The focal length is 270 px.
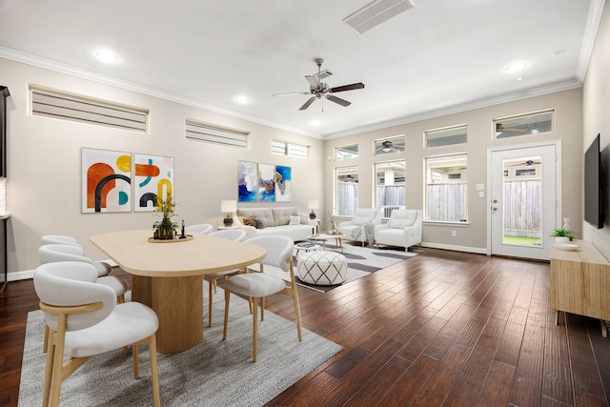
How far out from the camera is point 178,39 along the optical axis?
3.32m

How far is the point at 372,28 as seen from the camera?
3061mm

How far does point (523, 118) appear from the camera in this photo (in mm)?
5070

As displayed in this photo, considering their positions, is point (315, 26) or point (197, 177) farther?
point (197, 177)

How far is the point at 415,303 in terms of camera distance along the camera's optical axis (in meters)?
2.89

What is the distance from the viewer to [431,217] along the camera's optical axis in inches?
248

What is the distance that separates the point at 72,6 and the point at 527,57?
5592 mm

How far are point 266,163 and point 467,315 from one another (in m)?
5.26

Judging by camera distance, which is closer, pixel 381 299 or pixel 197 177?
pixel 381 299

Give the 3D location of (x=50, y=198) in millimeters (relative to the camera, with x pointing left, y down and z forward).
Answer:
(3687, -69, 3893)

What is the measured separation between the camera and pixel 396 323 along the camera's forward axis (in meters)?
2.42

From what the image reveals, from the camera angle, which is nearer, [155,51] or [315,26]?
[315,26]

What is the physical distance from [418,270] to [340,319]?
225 centimetres

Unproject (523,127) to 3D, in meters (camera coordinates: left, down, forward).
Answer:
(-4.11, -1.43, 5.04)

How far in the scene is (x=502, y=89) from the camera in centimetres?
483

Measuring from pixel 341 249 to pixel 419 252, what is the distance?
5.43ft

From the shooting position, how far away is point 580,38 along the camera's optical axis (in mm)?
3287

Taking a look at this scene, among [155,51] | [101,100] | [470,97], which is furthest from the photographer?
[470,97]

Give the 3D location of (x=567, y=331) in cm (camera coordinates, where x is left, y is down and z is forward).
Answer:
(-225, 109, 229)

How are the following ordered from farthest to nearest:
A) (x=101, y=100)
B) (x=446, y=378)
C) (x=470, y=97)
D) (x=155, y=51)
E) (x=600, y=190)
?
1. (x=470, y=97)
2. (x=101, y=100)
3. (x=155, y=51)
4. (x=600, y=190)
5. (x=446, y=378)

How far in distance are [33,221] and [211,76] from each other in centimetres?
330

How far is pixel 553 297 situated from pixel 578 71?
3.84 metres

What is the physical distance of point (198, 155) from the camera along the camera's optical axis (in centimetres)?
545
